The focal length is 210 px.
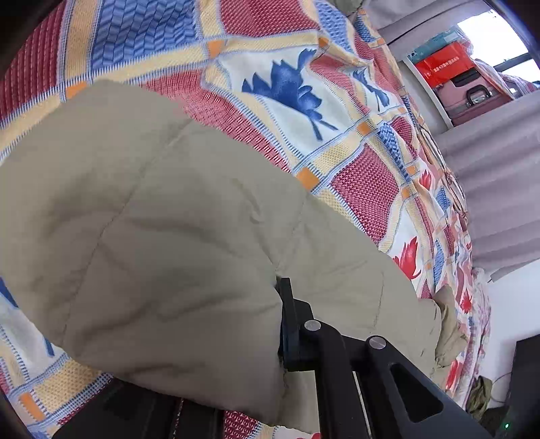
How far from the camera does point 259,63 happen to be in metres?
0.150

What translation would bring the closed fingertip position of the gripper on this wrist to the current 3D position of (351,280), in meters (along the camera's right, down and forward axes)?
(0.061, 0.003, 0.016)

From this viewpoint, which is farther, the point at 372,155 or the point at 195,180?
the point at 372,155

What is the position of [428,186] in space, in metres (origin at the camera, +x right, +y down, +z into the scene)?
(0.374, -0.106, 0.388)

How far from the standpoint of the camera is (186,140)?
10.3 cm

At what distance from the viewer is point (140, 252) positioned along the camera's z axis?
7.8 cm

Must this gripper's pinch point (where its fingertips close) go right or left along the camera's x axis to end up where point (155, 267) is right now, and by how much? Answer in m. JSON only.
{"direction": "left", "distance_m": 0.050}

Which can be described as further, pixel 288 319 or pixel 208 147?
pixel 208 147

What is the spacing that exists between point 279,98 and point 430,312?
0.378 meters

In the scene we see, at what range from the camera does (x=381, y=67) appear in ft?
1.259

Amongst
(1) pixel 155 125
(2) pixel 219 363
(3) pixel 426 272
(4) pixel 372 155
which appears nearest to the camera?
(2) pixel 219 363

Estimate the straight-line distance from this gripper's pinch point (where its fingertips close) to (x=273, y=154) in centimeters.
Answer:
9.2

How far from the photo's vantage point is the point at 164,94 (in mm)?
110

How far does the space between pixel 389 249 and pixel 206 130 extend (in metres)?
0.225

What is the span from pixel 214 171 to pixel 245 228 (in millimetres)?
35

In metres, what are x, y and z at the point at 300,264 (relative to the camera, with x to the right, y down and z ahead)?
(0.018, 0.021, 0.130)

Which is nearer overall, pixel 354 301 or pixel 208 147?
pixel 208 147

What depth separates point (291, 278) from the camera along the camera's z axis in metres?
0.124

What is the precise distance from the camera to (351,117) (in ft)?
0.750

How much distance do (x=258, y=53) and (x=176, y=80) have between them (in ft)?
0.287

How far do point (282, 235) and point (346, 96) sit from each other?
0.232m

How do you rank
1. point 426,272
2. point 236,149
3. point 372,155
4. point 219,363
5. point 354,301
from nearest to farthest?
point 219,363
point 236,149
point 354,301
point 372,155
point 426,272

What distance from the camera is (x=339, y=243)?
14.9cm

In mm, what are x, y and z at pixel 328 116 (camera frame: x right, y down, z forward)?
(66, -132, 210)

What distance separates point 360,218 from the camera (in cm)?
18.4

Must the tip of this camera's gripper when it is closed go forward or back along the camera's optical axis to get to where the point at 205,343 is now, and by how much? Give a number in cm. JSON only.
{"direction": "back", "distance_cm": 6.2}

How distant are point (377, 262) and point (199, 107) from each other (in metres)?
0.191
